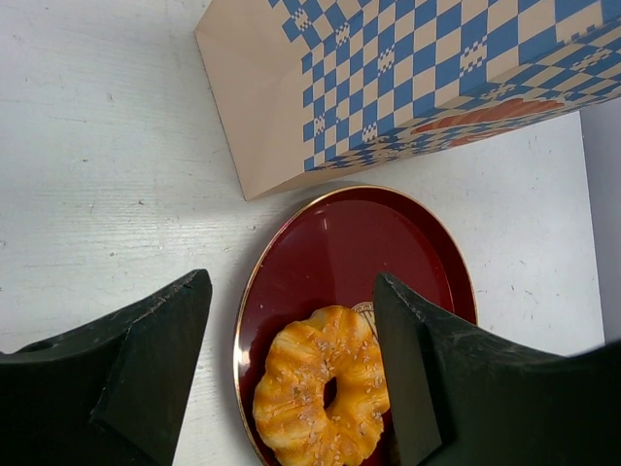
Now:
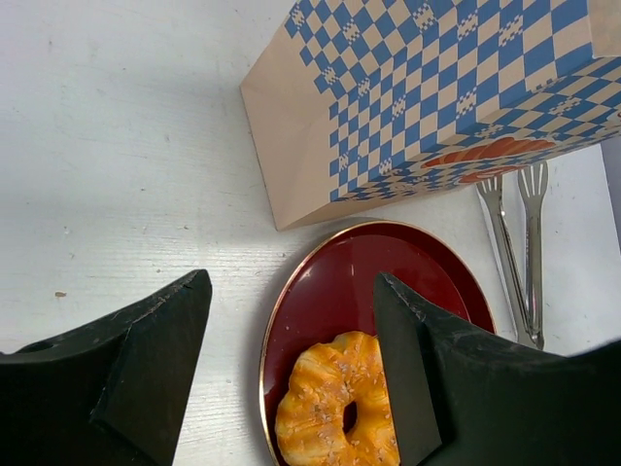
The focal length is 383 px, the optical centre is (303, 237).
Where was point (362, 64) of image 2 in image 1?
[339, 5]
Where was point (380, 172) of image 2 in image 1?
[363, 140]
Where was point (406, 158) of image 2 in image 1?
[396, 123]
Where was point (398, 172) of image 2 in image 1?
[385, 139]
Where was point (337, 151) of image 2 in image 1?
[312, 112]
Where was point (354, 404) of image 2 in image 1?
[334, 380]
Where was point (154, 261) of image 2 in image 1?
[105, 243]
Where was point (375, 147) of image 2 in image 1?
[357, 108]
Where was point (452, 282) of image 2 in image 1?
[431, 246]
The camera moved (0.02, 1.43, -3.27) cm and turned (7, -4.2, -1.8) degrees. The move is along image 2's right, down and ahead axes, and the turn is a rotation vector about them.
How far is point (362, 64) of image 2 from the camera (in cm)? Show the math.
In image 1: (339, 5)
Lens distortion: small
Without the rotation = (339, 5) rotated by (-7, 4.2, 1.8) degrees = (371, 65)
Parallax in x = 371 - 362 = 9 px, too small to triangulate
Estimated depth ~ 23.9 cm
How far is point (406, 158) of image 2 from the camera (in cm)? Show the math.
In image 1: (396, 123)
Lens distortion: small
Without the rotation = (396, 123) rotated by (-7, 4.2, 1.8) degrees = (426, 174)
Parallax in x = 426 - 406 = 20 px
Pixels from centre = 426 - 303 = 123 px
Depth = (focal length * move right - pixels from centre * move ahead) / parallax = (383 * 0.02 - 123 * (-3.27)) / 20 = (7.66 - (-402.21)) / 20 = 409.87 / 20 = 20.5 cm
